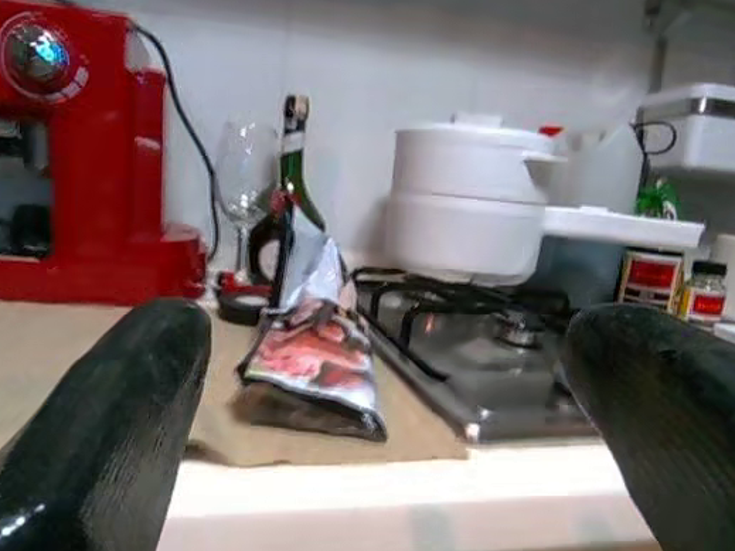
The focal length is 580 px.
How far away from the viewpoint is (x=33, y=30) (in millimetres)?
516

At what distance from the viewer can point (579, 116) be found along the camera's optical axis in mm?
923

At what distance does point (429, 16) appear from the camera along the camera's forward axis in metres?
0.843

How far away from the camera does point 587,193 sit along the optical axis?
0.759 metres

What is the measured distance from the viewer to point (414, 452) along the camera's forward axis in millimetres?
316

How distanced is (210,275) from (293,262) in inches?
11.10

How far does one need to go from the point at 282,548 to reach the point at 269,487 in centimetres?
2.9

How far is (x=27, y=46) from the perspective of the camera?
0.512 metres

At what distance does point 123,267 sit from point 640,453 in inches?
22.49

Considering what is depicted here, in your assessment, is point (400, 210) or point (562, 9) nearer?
point (400, 210)

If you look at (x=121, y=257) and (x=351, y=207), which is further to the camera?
(x=351, y=207)

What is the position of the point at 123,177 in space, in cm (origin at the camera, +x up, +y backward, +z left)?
(10.0, -57.3, 24.8)

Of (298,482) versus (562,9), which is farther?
(562,9)

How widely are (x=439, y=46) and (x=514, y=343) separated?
518 millimetres

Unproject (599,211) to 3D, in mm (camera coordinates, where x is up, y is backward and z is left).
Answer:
(77, -709, -281)

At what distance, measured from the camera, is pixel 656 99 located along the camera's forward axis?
911mm

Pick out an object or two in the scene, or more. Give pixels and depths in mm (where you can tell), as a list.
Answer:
- crumpled foil packet (308, 363): 348 mm
- wine glass (242, 166)
- white pot (469, 206): 641 mm
- gas hob (483, 354): 480 mm
- red coffee machine (58, 149): 549 mm
- dark bottle (293, 149): 731 mm

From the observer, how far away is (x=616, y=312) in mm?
91
